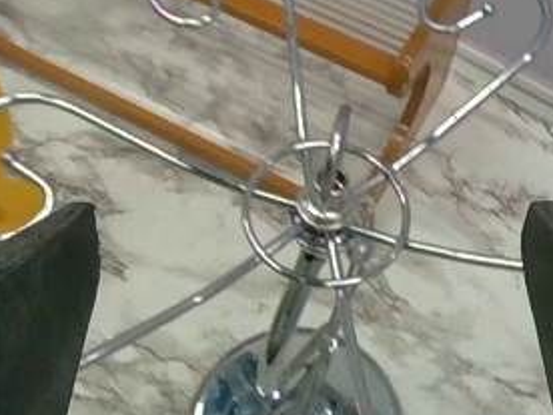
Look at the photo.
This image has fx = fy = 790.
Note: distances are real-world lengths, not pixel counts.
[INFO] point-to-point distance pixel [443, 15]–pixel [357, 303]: 22 cm
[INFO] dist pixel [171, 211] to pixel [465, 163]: 25 cm
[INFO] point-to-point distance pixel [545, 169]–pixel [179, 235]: 31 cm
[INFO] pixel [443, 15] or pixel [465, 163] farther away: Pixel [465, 163]
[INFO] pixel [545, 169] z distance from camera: 65 cm
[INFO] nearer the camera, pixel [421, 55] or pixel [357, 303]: Pixel [421, 55]
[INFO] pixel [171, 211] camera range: 63 cm
